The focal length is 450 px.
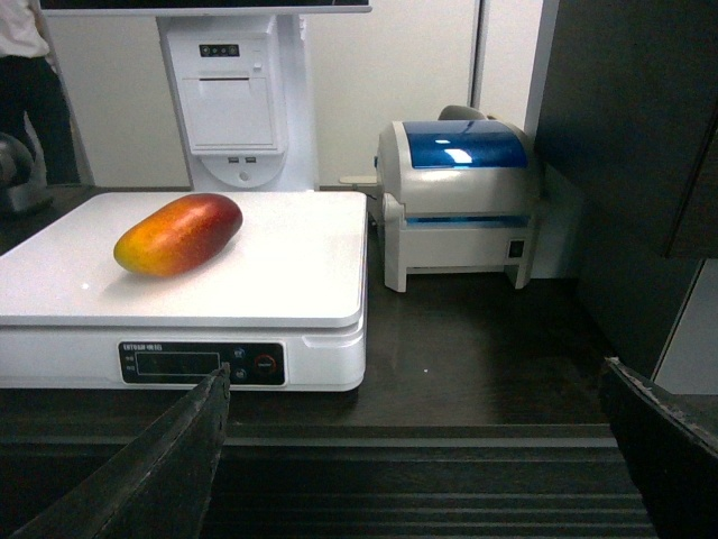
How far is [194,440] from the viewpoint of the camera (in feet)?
0.28

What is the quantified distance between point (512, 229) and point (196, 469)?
46.6cm

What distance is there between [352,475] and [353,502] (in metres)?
0.03

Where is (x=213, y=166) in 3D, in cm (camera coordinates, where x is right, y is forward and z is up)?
(-21.5, 63.6, 15.8)

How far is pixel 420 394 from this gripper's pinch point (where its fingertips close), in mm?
310

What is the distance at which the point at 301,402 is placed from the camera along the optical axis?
38.8 cm

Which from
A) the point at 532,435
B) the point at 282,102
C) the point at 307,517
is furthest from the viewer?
the point at 282,102

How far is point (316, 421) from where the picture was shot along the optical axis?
37.1cm

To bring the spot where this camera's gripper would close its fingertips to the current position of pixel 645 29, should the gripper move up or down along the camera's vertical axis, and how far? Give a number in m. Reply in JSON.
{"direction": "up", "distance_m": 0.181}

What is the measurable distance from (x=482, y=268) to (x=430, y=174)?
5.53 inches

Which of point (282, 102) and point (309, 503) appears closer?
point (309, 503)

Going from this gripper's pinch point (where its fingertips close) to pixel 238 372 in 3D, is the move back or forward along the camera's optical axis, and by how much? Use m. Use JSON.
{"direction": "forward", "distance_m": 0.255}

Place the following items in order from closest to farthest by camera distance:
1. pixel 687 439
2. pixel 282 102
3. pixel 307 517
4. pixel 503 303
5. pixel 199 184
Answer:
1. pixel 687 439
2. pixel 307 517
3. pixel 503 303
4. pixel 282 102
5. pixel 199 184

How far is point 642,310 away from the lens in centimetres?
39.3

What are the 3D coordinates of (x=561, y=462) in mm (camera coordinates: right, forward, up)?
(168, 388, -158)

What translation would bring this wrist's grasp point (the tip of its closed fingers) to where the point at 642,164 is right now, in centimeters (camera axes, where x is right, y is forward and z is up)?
(16.8, 18.8, 9.6)

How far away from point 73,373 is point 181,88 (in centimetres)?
37.2

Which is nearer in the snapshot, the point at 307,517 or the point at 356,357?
the point at 356,357

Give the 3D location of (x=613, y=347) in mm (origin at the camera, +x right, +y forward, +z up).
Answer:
(245, 447, -68)

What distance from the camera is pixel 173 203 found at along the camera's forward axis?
39.7 cm

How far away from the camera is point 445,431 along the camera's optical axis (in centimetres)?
37.1

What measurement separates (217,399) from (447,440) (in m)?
0.32

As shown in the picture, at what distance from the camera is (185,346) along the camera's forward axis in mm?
352

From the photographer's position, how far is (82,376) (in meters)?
0.37

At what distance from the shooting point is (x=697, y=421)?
77 millimetres

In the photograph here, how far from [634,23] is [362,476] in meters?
0.40

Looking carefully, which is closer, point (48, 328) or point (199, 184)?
point (48, 328)
